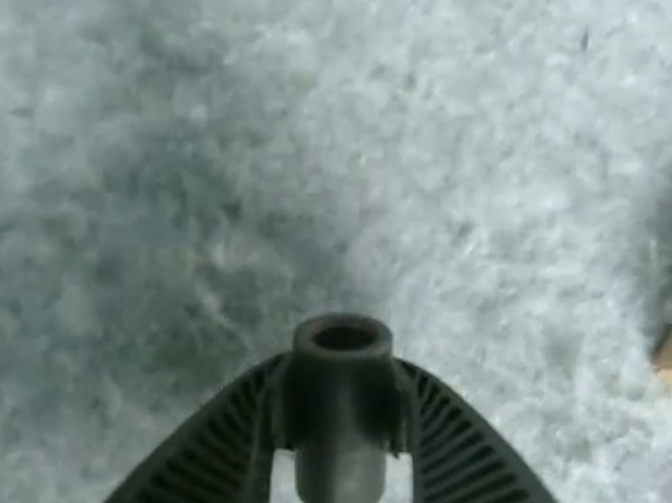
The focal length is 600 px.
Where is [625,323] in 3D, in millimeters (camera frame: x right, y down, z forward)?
(84, 21, 170)

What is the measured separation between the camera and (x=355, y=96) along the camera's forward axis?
170 millimetres

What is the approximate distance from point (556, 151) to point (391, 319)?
74mm

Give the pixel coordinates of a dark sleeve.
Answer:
[339, 414]

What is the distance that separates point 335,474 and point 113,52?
4.67 inches

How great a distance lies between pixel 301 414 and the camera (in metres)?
0.114

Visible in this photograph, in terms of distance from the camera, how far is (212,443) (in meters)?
0.096

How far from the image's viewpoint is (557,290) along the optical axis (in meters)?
0.168

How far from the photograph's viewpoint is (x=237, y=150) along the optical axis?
0.527 feet

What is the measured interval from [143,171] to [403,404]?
8.9 centimetres

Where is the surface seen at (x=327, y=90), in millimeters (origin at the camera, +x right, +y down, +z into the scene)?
(-2, -45, 169)

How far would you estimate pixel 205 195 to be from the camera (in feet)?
0.513

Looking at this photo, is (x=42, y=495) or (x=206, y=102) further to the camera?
(x=206, y=102)

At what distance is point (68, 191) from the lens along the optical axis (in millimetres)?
151

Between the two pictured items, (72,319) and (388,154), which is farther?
(388,154)

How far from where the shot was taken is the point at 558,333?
166 millimetres
